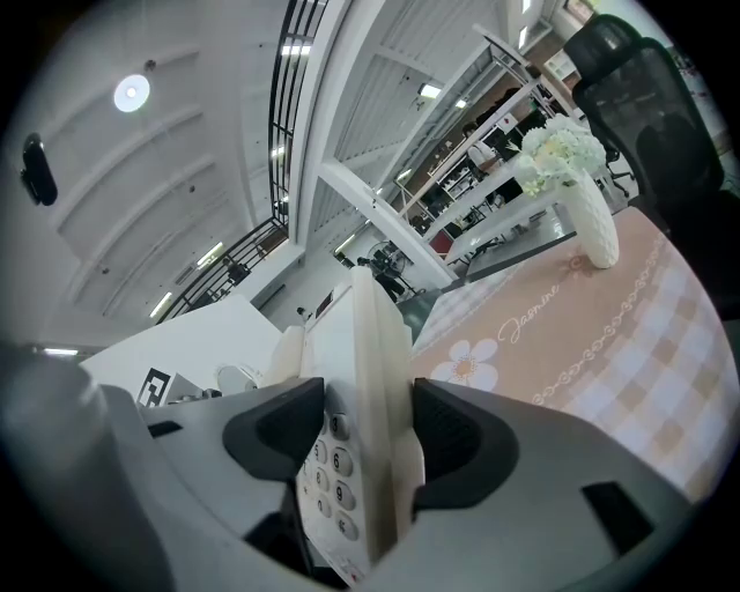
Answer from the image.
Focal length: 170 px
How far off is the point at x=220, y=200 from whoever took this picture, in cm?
~445.5 centimeters
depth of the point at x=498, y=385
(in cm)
~24.6 centimeters
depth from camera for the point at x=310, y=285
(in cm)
~498.4 centimeters
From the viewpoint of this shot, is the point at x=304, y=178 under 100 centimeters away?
no
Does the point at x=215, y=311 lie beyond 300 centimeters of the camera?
no
